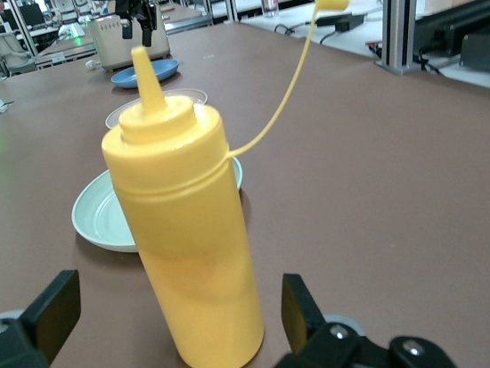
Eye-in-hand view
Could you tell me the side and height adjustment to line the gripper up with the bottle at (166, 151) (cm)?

left by 0.6 centimeters / up by 6.3 centimeters

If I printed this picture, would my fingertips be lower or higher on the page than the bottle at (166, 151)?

lower

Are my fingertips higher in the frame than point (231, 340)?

yes

